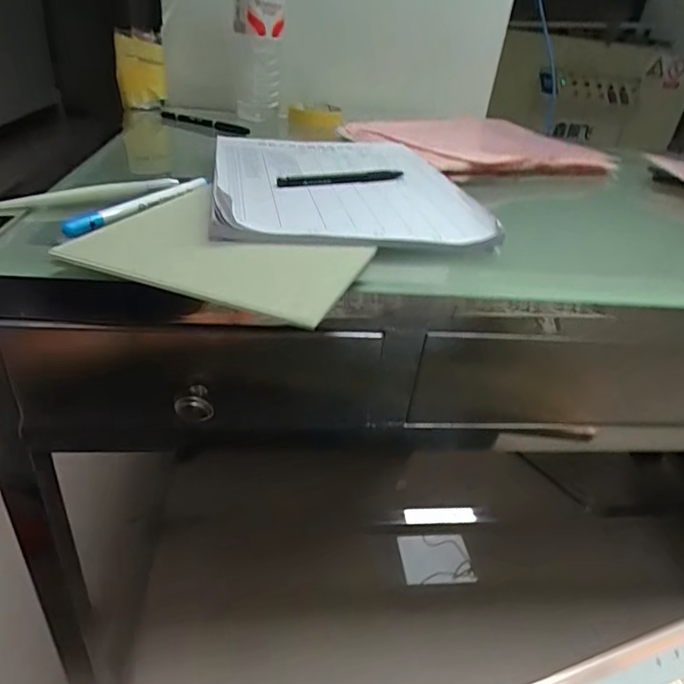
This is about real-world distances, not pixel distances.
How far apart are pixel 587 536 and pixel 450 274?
915 mm

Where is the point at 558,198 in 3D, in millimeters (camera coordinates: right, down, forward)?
(263, -175, 624)

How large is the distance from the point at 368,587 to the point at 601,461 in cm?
55.3

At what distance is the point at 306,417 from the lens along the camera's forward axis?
39.4 centimetres

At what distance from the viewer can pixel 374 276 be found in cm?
35.4

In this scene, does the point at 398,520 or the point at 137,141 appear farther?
the point at 398,520

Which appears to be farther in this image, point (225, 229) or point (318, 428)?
point (318, 428)

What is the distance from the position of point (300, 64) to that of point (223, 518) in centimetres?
74.8

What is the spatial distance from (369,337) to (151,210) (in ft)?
0.614

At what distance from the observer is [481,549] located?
1.103m

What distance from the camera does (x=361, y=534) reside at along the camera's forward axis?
1.004 m

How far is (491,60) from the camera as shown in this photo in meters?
1.081

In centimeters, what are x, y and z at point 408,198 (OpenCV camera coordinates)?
(6.7, -14.5, 51.6)

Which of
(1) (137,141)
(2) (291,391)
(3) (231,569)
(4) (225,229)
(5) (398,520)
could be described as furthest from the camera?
(5) (398,520)

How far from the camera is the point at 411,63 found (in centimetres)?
95.3

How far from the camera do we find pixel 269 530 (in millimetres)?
930

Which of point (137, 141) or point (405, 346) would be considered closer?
point (405, 346)

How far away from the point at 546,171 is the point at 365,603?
80.7cm

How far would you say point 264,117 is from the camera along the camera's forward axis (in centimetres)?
76.2

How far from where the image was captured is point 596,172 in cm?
65.8

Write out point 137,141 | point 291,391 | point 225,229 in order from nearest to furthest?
point 225,229, point 291,391, point 137,141

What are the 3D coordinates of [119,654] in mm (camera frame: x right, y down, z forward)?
(-325, 456, 749)

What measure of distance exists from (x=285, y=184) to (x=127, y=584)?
647mm
